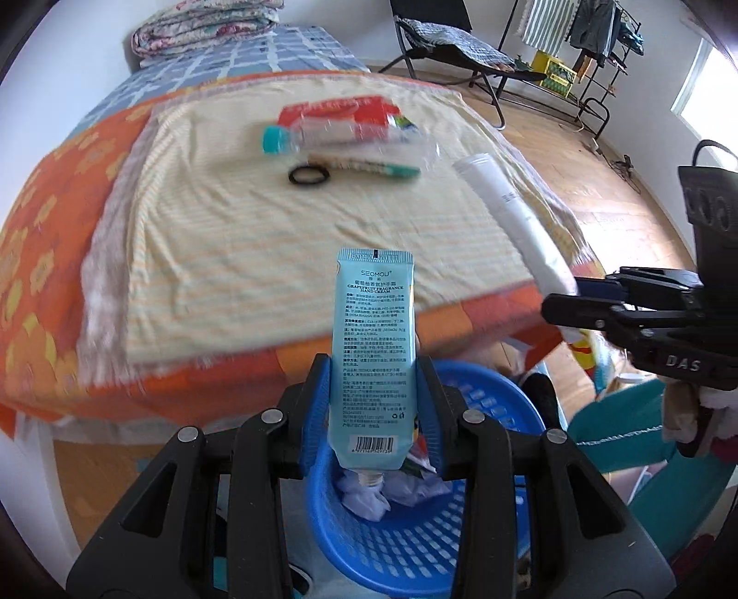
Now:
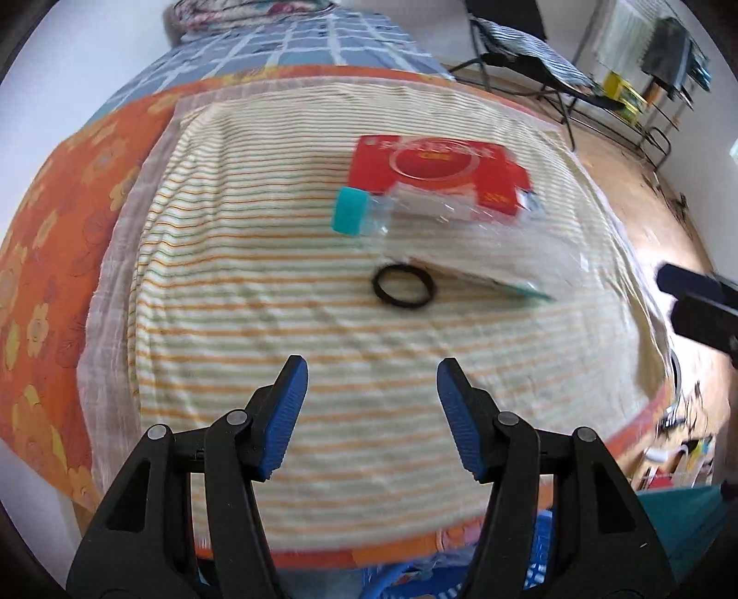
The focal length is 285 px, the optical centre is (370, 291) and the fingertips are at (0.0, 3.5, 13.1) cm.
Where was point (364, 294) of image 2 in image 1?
[283, 182]
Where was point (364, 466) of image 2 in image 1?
[284, 274]
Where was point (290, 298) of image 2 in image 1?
[239, 191]
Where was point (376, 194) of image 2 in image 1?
[286, 126]
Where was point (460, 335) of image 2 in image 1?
[349, 197]
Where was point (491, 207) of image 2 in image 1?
[366, 126]
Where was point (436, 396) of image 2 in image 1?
[333, 229]
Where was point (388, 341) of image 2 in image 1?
[300, 203]
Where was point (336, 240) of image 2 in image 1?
[267, 160]
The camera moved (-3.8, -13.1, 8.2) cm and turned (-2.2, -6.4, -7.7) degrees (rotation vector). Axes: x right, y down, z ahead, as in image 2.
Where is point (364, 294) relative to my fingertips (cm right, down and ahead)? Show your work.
Same point in image 1: (283, 182)
Lens distortion: too large to triangulate
Depth by eye ≈ 18.7 cm
Right of the camera = (x − centre x) × depth / focal length = (364 − 370) × 18.7 / 285 = -0.4 cm
Down from the camera = (y − centre y) × depth / focal length = (294 − 291) × 18.7 / 285 = 0.2 cm
Offset = (right, down, depth) − fingertips = (-0.4, 0.2, 18.7) − (0.0, 3.5, 13.1) = (-0.4, -3.3, 5.6) cm
Would the fingertips close on that exact spot? no
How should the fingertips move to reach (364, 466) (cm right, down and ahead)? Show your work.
Same point in image 1: (284, 274)
Lens distortion: too large to triangulate
Depth by eye ≈ 14.3 cm
Right of the camera ≈ -0.3 cm
Down from the camera ≈ 10.2 cm
Offset = (right, down, depth) − fingertips = (-0.3, 10.2, 14.3) − (0.0, 3.5, 13.1) = (-0.3, 6.7, 1.2) cm
Would the fingertips close on that exact spot? no
